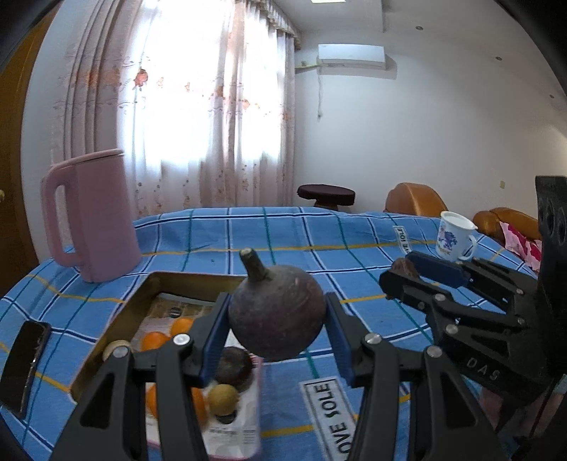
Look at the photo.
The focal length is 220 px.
How far off is the stool at column 326, row 195 from the pink tin box at column 117, row 316? -> Approx. 205.9 cm.
Need depth of the pink kettle at column 92, row 216 from the camera. -> Approx. 24.7 cm.
Give me the range from the camera to pixel column 142, row 334. -> Approx. 19.8 cm.
Distance of the small tan fruit at column 222, row 399 from the lens? -> Approx. 12.8 cm.
